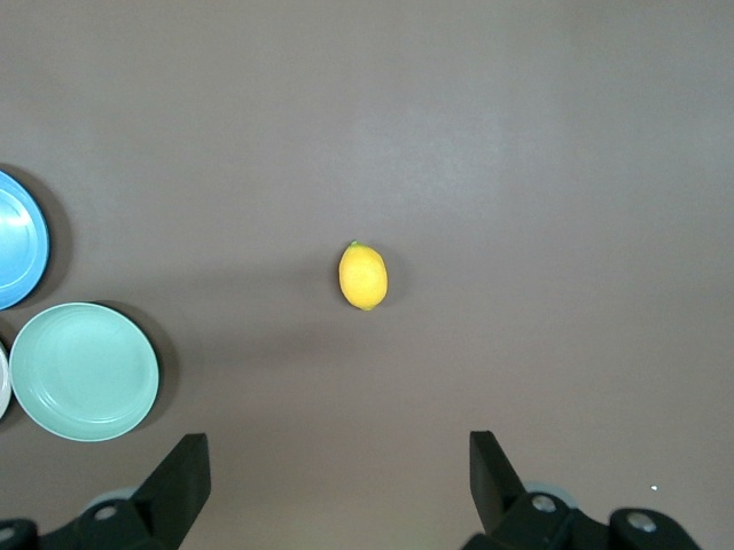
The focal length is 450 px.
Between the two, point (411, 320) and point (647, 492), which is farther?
point (647, 492)

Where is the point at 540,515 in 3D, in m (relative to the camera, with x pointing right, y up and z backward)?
(0.039, -0.054, -0.100)

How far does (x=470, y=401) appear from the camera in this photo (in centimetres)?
63.8

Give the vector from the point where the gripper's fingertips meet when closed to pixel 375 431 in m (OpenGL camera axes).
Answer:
(0.019, -0.165, -0.478)

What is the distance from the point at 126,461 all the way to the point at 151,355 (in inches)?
6.94

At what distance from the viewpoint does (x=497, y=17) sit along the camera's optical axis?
560mm

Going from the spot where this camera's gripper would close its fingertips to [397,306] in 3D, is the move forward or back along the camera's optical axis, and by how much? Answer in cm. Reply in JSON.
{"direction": "forward", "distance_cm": 45.2}

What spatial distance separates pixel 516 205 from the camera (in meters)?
0.60

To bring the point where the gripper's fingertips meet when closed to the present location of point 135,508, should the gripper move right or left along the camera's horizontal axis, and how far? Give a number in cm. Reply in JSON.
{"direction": "left", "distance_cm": 4.7}

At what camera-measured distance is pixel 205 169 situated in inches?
22.95

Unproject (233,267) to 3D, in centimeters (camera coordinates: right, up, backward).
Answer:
(-18.6, 1.3, -60.4)

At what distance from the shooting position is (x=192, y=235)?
59.6 centimetres

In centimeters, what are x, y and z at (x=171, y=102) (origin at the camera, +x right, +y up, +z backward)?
(-25.6, 22.5, -56.9)

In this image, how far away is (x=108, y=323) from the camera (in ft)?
1.97

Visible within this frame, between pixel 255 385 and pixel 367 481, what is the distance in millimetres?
220

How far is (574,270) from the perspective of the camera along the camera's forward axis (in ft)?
2.00

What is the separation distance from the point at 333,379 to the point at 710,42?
2.190ft

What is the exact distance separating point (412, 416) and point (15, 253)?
0.58 meters

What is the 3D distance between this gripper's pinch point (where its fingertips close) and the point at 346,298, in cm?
45.0

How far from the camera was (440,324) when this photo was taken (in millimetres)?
620

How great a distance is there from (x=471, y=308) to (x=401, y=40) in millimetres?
365

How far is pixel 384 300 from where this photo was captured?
61.4cm

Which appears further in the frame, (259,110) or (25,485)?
(25,485)

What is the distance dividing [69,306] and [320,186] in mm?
373
